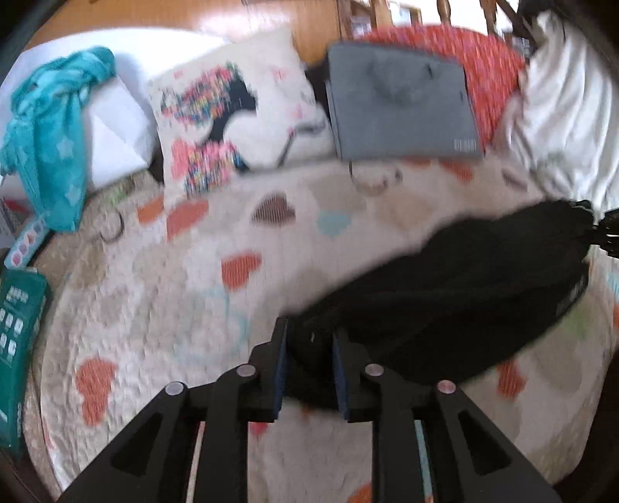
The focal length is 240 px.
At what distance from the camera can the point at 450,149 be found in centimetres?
42.7

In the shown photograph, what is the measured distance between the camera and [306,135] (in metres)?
0.41

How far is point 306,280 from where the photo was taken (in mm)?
274

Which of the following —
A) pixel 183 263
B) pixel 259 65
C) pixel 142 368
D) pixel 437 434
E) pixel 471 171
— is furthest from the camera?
pixel 471 171

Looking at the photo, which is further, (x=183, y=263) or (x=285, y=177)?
(x=285, y=177)

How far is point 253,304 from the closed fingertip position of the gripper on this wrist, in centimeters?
14.0

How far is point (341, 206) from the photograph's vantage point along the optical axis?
35.9 cm

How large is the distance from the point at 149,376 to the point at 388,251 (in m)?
0.32

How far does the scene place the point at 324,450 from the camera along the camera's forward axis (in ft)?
0.47

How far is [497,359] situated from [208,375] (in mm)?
280

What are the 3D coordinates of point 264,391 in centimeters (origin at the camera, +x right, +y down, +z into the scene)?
(-1.5, 4.4, 7.2)

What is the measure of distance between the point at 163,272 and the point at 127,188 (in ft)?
1.21

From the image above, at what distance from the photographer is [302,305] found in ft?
0.82

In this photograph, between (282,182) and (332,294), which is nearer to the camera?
(332,294)

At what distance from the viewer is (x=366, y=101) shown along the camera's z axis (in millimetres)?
390

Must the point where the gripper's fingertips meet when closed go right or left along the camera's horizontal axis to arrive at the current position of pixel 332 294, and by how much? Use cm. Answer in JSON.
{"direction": "right", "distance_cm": 2.5}

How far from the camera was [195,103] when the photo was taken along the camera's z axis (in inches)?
13.67

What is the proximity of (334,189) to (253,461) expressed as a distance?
0.39 m

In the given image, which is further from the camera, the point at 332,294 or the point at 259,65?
the point at 259,65

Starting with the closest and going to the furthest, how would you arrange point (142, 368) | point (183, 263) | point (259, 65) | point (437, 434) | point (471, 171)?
1. point (437, 434)
2. point (142, 368)
3. point (183, 263)
4. point (259, 65)
5. point (471, 171)

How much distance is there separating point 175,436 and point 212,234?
331 mm

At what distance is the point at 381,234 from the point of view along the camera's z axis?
1.012 ft

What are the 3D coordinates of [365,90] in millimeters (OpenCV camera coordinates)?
(114, -346, 379)

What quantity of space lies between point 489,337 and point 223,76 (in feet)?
1.89

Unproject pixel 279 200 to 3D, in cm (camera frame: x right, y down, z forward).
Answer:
(-4.9, -10.2, 38.3)

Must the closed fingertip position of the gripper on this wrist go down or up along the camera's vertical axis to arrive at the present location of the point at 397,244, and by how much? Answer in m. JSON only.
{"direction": "up", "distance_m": 0.057}

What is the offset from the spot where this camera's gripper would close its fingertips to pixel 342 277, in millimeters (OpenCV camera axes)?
(39, -18, 141)
